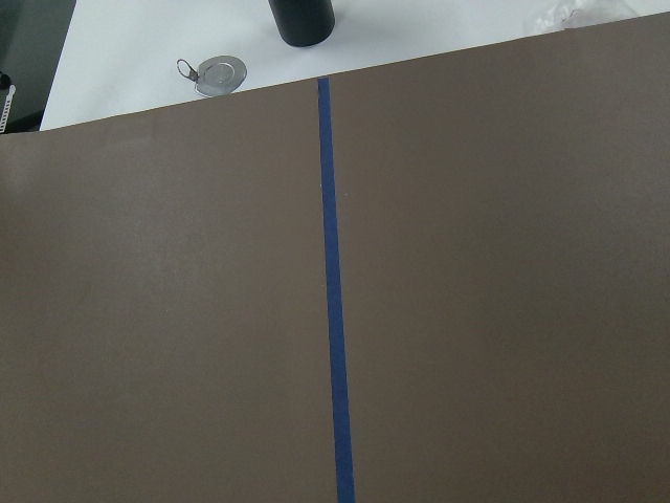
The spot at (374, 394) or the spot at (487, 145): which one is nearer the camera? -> the spot at (374, 394)
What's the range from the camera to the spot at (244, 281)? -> 35.4 cm
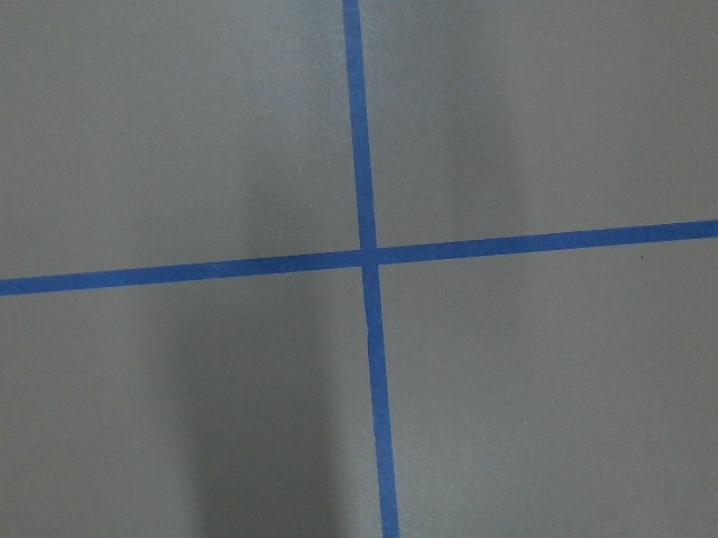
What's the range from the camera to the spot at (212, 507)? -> 31.8 cm
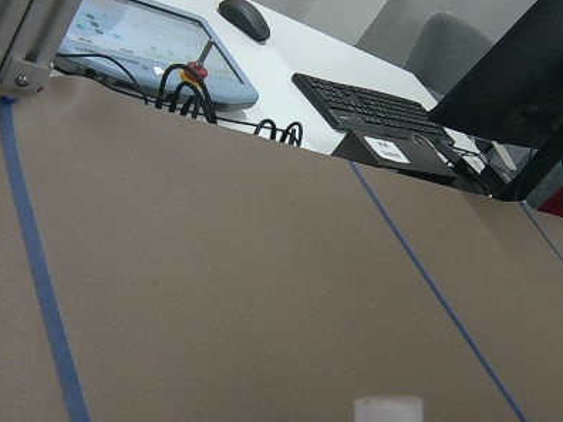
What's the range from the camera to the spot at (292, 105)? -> 110.3 cm
